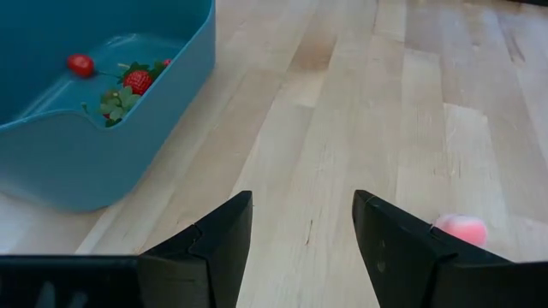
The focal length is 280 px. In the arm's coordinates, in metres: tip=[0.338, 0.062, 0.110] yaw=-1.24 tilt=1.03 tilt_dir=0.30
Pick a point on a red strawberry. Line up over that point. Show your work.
Red strawberry: pixel (138, 79)
Spot straight below the gripper: (284, 284)
Gap right in the image ~ -0.149 m
Gap up in the image ~ 0.186 m
Image right, in the arm's axes = (cos(yaw), sin(yaw)) = (cos(-1.24), sin(-1.24)) = (0.325, -0.946)
Image up, in the arm's axes = (-sin(yaw), cos(yaw)) = (0.946, 0.325)
Move = gap right * image right + gap up * image up = -0.149 * (0.325, -0.946) + 0.186 * (0.946, 0.325) = (0.128, 0.201) m
New position = tip + move = (0.338, 0.062) + (0.128, 0.201) = (0.466, 0.263) m
Length of the move = sqrt(0.128**2 + 0.201**2) = 0.238 m
Already lined up (within 0.02 m)? 0.238 >= 0.02, so no
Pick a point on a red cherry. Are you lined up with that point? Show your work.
Red cherry: pixel (80, 64)
Spot straight below the gripper: (284, 284)
Gap right in the image ~ -0.229 m
Gap up in the image ~ 0.224 m
Image right, in the arm's axes = (cos(yaw), sin(yaw)) = (cos(-1.24), sin(-1.24)) = (0.325, -0.946)
Image up, in the arm's axes = (-sin(yaw), cos(yaw)) = (0.946, 0.325)
Move = gap right * image right + gap up * image up = -0.229 * (0.325, -0.946) + 0.224 * (0.946, 0.325) = (0.137, 0.289) m
New position = tip + move = (0.338, 0.062) + (0.137, 0.289) = (0.475, 0.351) m
Length of the move = sqrt(0.137**2 + 0.289**2) = 0.320 m
Lined up (within 0.02 m)? 0.320 >= 0.02, so no
